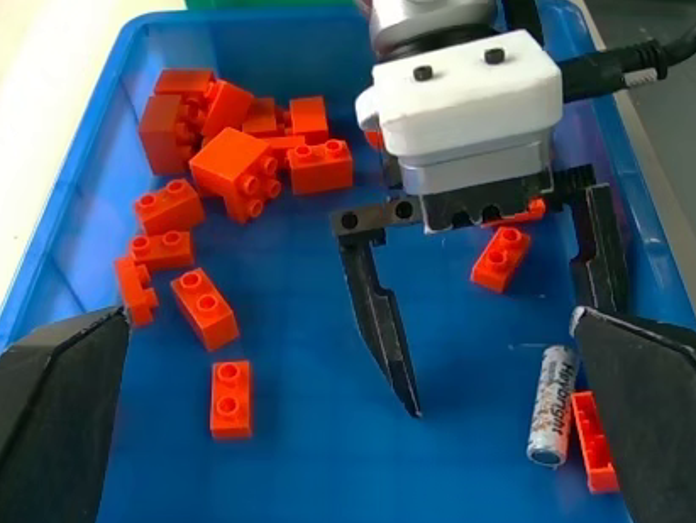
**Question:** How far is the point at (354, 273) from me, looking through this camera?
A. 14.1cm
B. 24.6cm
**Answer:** B

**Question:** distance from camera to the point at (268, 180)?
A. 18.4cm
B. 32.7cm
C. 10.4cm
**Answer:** B

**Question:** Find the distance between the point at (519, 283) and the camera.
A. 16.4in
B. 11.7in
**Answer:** B

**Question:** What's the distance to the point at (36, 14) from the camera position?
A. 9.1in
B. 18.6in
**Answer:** B

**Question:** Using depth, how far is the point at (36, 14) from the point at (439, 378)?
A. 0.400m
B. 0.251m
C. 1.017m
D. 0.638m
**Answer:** A

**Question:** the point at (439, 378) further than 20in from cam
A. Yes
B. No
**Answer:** B

